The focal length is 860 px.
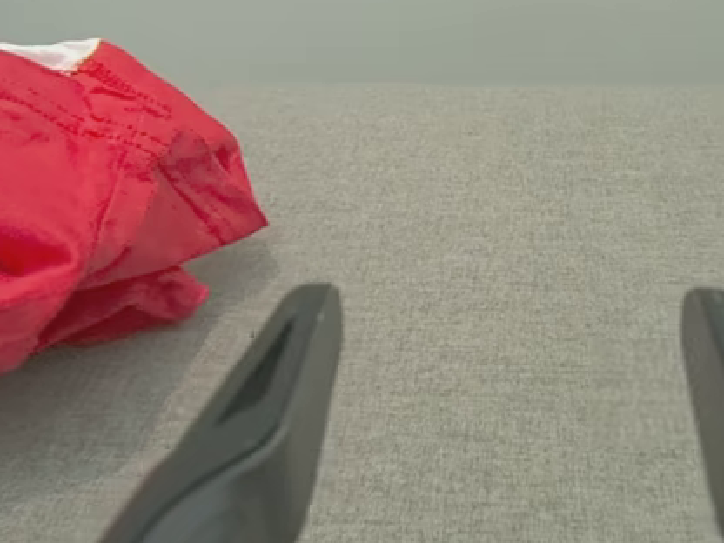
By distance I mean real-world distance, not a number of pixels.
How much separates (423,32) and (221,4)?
0.18 metres

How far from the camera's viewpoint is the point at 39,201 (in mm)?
234

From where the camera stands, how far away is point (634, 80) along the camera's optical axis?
28.66 inches

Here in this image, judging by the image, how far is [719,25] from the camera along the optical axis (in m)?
0.69

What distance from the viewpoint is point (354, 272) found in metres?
0.30

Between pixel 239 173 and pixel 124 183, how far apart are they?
0.06 metres

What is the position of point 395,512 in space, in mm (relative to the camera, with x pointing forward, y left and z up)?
(222, -9, -63)

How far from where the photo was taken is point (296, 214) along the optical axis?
34.2cm

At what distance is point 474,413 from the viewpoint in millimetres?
244

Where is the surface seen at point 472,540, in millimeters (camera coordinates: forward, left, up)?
(212, -28, -68)

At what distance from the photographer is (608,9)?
0.70 meters

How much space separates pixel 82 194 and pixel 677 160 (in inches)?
9.27

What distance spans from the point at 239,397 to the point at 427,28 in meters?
0.69

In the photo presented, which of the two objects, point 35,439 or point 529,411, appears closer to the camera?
point 529,411

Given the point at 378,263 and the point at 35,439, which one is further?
the point at 378,263

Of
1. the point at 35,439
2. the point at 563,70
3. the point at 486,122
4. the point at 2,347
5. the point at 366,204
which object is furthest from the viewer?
the point at 563,70

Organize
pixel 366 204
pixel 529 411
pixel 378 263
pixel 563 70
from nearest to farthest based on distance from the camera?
pixel 529 411 → pixel 378 263 → pixel 366 204 → pixel 563 70

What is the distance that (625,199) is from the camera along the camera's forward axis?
1.061 ft

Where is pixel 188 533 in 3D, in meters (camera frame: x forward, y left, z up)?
(0.073, 0.014, -0.022)

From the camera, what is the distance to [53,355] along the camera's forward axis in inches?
11.42

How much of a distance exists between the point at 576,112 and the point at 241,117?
0.550 feet

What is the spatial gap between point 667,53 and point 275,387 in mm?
706

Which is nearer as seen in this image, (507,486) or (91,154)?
(507,486)
